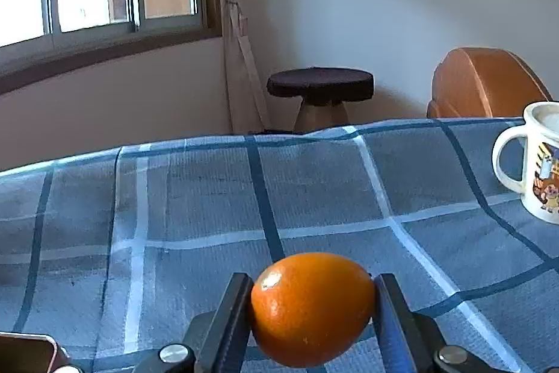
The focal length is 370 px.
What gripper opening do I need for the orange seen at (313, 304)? 3.6 cm
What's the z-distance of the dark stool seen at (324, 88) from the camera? 197.3 cm
